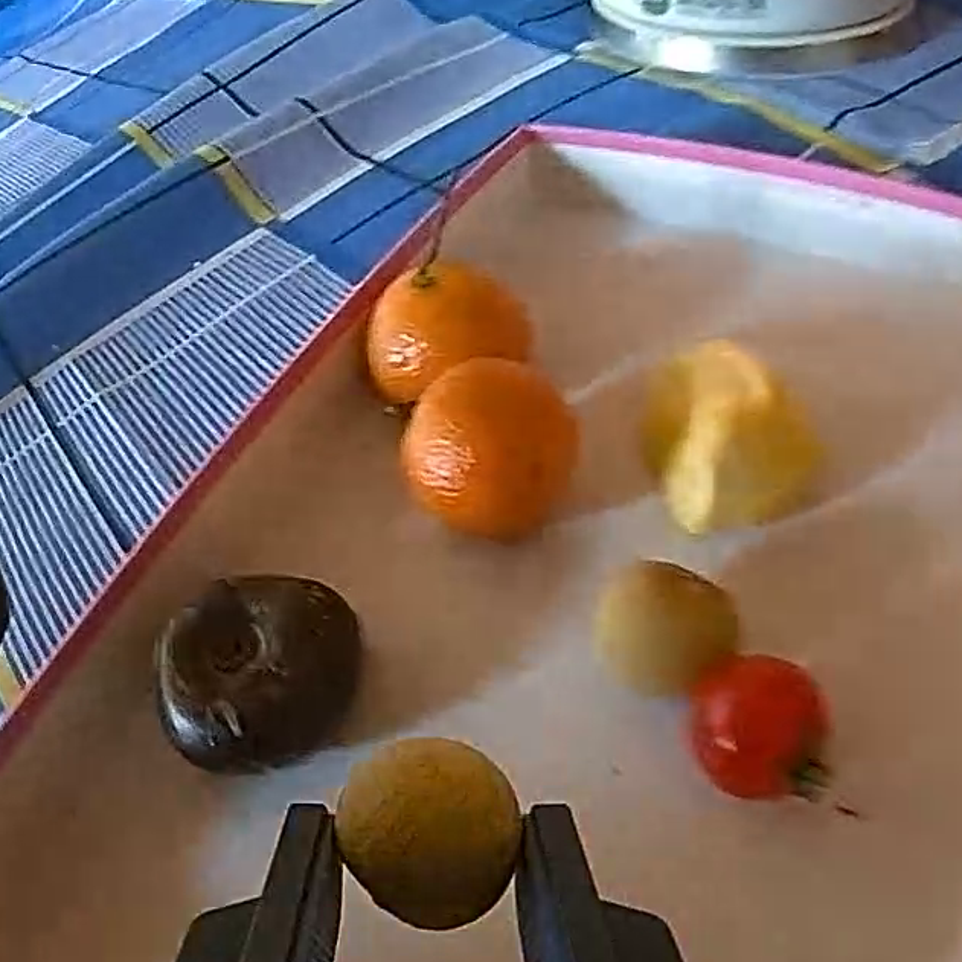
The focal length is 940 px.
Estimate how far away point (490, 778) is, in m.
0.117
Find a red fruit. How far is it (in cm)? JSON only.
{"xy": [753, 711], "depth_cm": 15.4}
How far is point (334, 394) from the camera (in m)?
0.241
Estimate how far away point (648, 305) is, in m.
0.251
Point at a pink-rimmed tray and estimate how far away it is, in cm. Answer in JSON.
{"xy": [958, 345], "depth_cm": 21.4}
